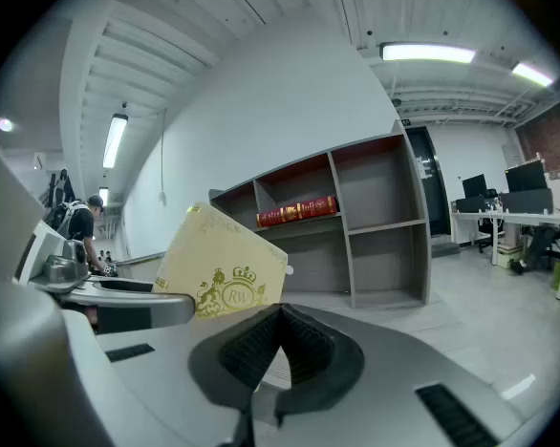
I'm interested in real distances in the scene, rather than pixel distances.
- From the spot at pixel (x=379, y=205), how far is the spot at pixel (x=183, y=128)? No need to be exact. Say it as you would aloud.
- sixty-six inches
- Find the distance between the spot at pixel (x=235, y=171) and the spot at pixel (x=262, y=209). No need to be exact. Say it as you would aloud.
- fifteen inches
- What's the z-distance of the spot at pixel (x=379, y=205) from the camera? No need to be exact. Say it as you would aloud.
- nineteen inches
